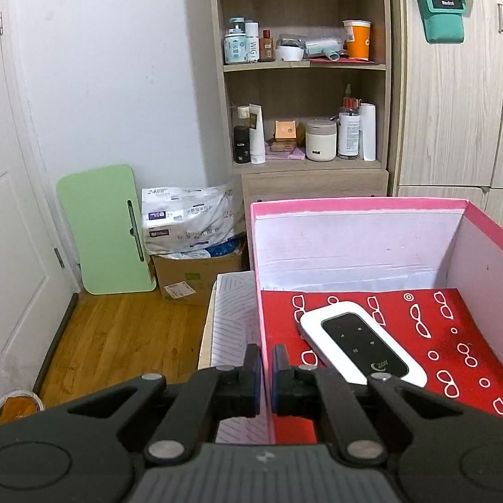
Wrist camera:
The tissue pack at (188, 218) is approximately 9.4 inches in width.
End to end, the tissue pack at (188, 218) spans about 13.3 inches.
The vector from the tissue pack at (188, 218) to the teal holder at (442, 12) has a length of 42.0 inches.
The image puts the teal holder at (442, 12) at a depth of 24.3 inches.
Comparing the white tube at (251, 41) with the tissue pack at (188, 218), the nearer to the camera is the white tube.
